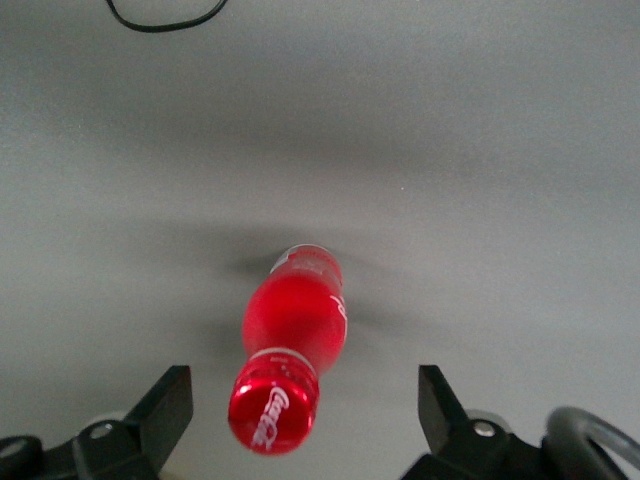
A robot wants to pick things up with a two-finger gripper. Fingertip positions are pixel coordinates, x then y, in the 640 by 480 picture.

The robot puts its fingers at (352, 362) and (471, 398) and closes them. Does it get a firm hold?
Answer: No

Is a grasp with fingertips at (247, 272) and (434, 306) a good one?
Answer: No

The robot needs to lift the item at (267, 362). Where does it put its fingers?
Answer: [[215, 352], [347, 382]]

